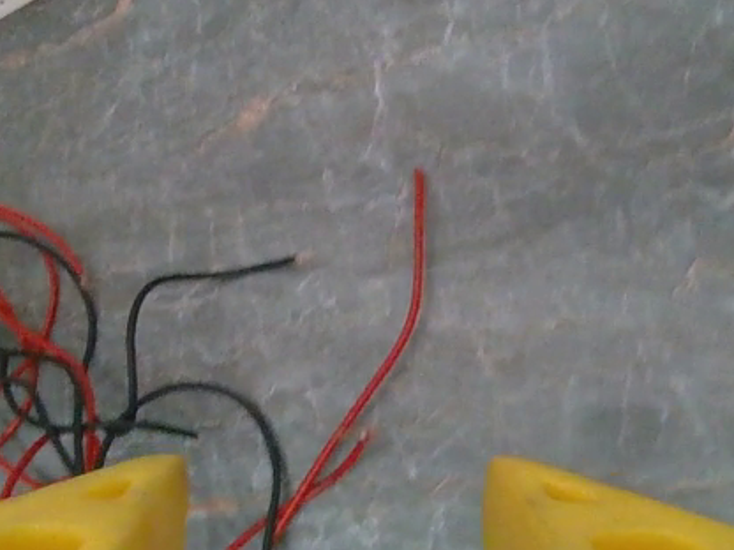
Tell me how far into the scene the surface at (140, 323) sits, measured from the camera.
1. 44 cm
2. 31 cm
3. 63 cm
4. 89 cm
2
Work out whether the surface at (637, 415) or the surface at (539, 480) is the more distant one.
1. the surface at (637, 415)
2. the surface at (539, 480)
1
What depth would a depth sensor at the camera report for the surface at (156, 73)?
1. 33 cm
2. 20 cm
1
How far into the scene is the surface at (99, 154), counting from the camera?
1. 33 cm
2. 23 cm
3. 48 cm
1
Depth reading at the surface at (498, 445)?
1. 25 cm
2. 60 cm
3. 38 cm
1
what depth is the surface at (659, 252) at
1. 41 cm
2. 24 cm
2
